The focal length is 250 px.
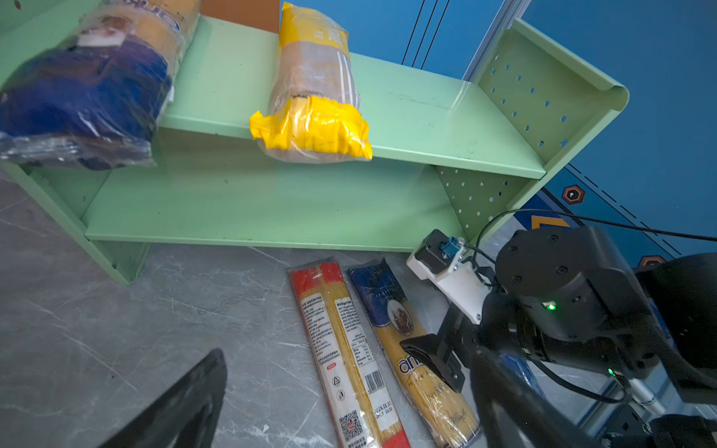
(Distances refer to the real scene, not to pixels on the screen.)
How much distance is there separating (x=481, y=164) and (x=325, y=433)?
352mm

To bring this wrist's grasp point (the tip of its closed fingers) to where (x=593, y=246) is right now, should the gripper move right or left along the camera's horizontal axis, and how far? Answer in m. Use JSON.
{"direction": "right", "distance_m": 0.157}

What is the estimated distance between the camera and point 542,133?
0.960 ft

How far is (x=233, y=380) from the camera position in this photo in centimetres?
32.5

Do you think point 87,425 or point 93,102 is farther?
point 87,425

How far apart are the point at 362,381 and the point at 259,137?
1.022 ft

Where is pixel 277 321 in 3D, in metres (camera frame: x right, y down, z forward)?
(-0.110, 0.145, 0.381)

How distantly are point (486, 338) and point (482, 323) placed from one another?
0.014 m

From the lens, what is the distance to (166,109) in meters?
0.184

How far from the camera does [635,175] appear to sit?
1.713 feet

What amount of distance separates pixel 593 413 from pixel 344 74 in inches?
24.41

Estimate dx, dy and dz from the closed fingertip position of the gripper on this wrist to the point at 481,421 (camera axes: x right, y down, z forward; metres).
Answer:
(0.048, 0.017, -0.004)

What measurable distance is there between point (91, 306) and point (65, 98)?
1.137 feet

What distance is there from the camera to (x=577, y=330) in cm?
17.4

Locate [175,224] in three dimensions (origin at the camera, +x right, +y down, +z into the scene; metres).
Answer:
(-0.206, 0.005, 0.297)

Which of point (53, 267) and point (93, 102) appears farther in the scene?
point (53, 267)

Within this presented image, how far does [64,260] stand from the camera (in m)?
0.359

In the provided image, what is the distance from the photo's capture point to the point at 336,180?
1.338 feet

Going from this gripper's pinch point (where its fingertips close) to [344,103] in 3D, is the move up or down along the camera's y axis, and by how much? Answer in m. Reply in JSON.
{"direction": "up", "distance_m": 0.124}

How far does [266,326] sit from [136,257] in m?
0.210

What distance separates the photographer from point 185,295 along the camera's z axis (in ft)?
1.218

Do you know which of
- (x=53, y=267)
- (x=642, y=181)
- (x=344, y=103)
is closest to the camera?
(x=344, y=103)

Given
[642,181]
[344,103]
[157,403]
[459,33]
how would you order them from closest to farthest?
[157,403]
[344,103]
[642,181]
[459,33]

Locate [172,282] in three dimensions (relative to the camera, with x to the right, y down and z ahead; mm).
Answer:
(-266, 89, 377)

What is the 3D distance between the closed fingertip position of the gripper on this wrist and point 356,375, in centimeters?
28.2

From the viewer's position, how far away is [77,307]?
1.086 feet

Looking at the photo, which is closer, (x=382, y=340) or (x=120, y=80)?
(x=120, y=80)
